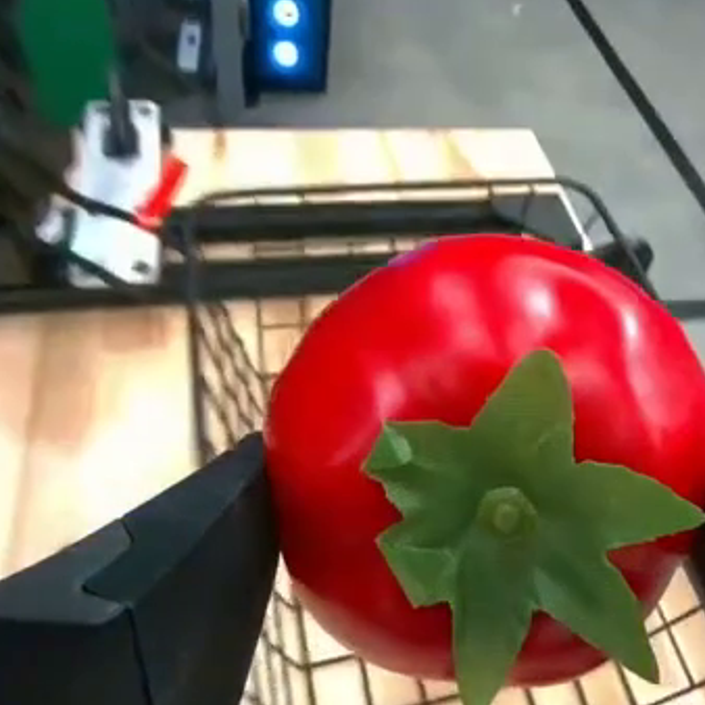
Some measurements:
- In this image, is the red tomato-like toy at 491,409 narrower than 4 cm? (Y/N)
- N
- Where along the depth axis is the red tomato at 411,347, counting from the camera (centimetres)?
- roughly 8.6 cm
